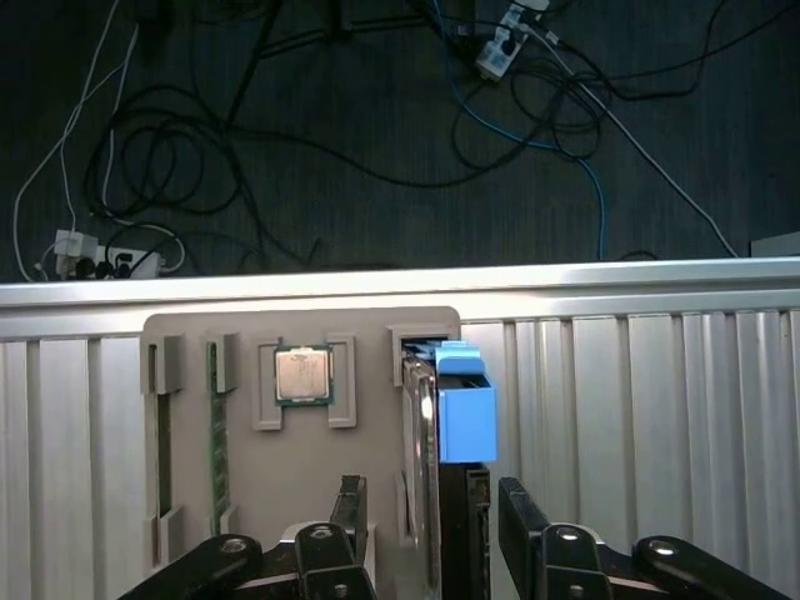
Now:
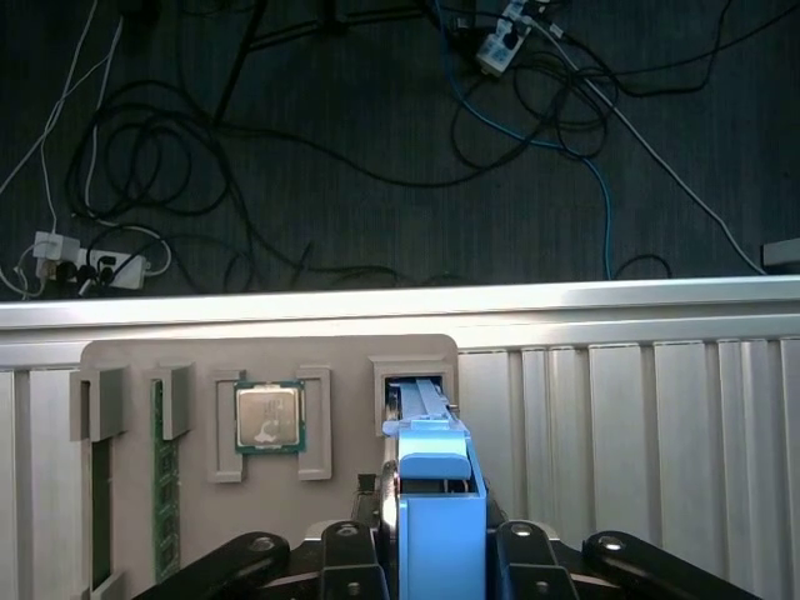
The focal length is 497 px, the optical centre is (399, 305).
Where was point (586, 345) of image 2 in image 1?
[571, 317]
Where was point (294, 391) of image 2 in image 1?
[324, 353]
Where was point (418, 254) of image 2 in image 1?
[420, 251]
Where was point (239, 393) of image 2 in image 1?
[278, 355]
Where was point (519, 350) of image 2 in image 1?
[513, 321]
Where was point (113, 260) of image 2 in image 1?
[129, 257]
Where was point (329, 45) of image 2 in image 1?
[335, 52]
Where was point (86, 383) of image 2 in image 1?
[153, 346]
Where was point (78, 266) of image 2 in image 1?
[96, 263]
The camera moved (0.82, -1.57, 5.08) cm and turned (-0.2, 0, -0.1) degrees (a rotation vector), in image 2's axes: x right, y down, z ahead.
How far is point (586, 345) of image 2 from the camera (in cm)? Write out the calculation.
In image 1: (571, 317)
Lens distortion: small
With the camera's turn undone = (571, 317) rotated by (0.2, 0, 0.1) degrees = (571, 316)
Shift in y = 316 - 345 = -29 px
Pixels from centre = 316 - 305 = 11 px
Depth = (focal length · move down - pixels from centre · move ahead) / shift = (497 · (-1.57) - 11 · 5.08) / (-29) = (-780.29 - 55.88) / (-29) = -836.17 / (-29) = 28.8 cm
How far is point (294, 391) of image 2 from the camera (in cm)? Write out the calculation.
In image 1: (324, 353)
Lens distortion: small
With the camera's turn undone = (324, 353) rotated by (0.2, 0, 0.1) degrees = (324, 351)
Shift in y = 351 - 391 = -40 px
Pixels from centre = 351 - 305 = 46 px
Depth = (focal length · move down - pixels from centre · move ahead) / shift = (497 · (-1.57) - 46 · 5.08) / (-40) = (-780.29 - 233.68) / (-40) = -1013.97 / (-40) = 25.3 cm
